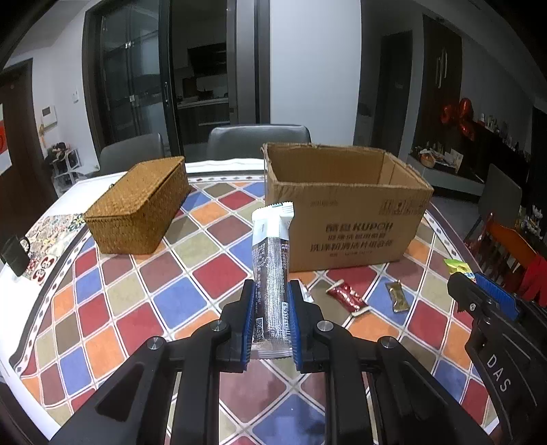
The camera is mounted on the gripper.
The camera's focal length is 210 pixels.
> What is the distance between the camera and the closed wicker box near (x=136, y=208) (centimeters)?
29.0
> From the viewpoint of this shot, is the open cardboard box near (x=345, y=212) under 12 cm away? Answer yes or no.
no
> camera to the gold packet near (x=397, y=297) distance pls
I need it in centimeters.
25.7
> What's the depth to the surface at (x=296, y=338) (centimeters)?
7.2
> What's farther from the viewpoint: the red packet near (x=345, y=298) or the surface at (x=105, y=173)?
surface at (x=105, y=173)
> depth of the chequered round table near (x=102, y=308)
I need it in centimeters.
24.3
